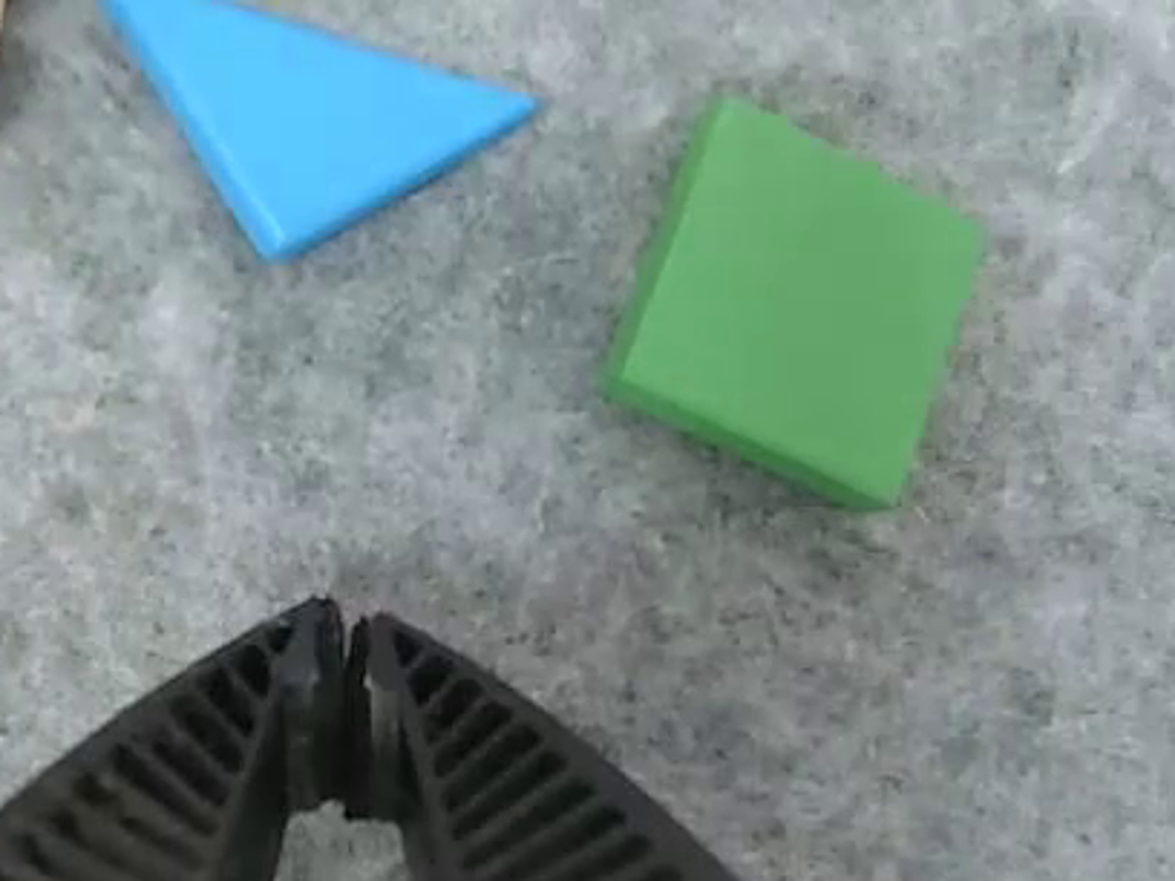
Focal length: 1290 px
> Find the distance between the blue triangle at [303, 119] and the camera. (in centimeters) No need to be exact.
Approximately 14 cm.
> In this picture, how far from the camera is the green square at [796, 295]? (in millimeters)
Looks like 143 mm.
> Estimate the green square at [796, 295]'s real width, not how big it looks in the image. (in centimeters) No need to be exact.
Around 4 cm, I'd say.
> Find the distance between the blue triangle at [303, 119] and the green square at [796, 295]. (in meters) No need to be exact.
Roughly 0.06 m.
